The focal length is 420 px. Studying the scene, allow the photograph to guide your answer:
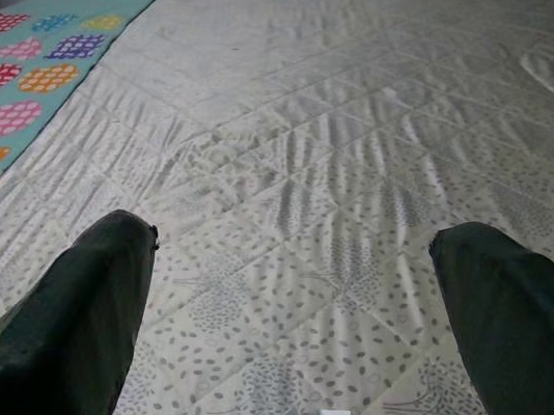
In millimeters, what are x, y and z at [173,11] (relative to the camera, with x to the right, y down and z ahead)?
(-300, -566, 1227)

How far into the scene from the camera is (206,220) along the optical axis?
0.56 metres

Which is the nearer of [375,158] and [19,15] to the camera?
[375,158]

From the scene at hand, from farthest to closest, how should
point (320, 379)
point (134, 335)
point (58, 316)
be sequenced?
point (320, 379)
point (134, 335)
point (58, 316)

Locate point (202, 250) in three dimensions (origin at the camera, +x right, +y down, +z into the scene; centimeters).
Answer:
(-9.2, 5.4, 52.1)

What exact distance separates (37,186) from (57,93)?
0.33 meters

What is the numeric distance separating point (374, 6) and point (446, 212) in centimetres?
82.3

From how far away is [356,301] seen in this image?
0.45 meters

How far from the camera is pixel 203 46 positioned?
1.02 meters

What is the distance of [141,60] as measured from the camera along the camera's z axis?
979 mm

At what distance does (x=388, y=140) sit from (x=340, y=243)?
243 mm

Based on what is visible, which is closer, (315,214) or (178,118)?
(315,214)

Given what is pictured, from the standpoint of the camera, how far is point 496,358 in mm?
79

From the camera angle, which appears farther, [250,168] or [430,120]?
[430,120]

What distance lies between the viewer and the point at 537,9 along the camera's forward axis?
106.7cm

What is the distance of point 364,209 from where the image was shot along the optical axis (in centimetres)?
56.1

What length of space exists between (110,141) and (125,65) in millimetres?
324

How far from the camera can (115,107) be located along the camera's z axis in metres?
0.82

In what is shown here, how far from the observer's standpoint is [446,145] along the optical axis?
0.67m

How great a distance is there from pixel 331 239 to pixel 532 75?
598 millimetres

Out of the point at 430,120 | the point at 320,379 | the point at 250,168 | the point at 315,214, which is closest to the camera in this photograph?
the point at 320,379

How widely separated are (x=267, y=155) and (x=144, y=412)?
0.41 m

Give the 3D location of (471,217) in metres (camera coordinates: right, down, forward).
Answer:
(0.247, 0.013, 0.545)
